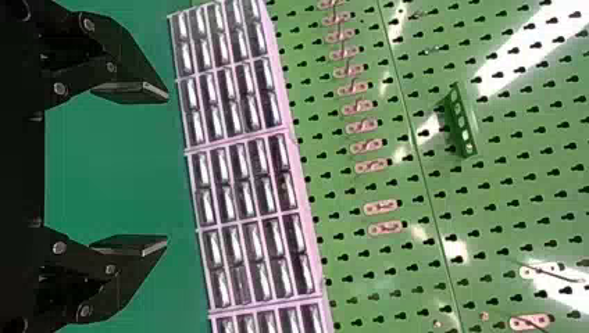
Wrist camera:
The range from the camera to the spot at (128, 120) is 475 mm.
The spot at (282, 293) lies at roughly 570 mm from the camera.
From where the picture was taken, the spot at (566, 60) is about 697 mm away.
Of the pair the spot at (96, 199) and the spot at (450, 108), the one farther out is the spot at (450, 108).
